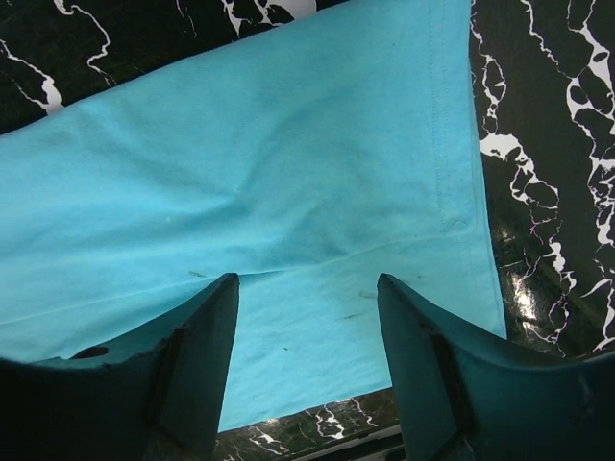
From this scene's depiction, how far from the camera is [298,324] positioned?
280 millimetres

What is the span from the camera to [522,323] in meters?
0.301

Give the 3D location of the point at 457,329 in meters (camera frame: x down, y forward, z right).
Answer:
(0.023, 0.089, 0.035)

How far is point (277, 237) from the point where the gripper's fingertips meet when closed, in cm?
9.1

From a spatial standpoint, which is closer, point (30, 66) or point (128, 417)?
point (128, 417)

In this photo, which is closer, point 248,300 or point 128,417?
point 128,417

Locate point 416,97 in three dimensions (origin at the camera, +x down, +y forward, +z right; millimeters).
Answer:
(-72, 198, 55)

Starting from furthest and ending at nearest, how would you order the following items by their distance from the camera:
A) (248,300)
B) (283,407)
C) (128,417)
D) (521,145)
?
(283,407) > (248,300) > (521,145) > (128,417)

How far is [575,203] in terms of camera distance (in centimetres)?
24.4

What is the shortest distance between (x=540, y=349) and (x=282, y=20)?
325 millimetres

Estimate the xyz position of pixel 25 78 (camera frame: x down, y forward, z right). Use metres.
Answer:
(-0.076, 0.181, -0.139)

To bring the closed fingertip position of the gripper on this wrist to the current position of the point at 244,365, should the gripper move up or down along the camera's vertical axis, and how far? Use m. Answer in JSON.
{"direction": "down", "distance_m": 0.085}

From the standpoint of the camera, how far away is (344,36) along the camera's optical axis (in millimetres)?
178

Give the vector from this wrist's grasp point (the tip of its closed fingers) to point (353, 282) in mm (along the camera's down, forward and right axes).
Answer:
(14, 113, 31)

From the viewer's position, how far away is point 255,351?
0.958 ft

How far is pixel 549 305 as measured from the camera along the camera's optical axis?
294mm

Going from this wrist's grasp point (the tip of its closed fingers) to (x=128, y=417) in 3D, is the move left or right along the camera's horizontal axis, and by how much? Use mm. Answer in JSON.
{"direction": "left", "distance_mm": 28}

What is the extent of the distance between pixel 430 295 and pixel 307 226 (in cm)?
11.0

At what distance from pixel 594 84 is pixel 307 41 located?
15.9 cm

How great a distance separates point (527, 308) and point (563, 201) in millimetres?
95

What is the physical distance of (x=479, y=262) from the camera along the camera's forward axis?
26.2 cm

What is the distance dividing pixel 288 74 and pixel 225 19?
38 millimetres

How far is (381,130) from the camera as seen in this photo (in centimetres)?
20.6

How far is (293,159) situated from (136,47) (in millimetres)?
93

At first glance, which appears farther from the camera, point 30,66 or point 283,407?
point 283,407

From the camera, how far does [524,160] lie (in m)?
0.225

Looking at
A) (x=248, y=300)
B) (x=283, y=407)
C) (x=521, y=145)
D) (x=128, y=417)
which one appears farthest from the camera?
(x=283, y=407)
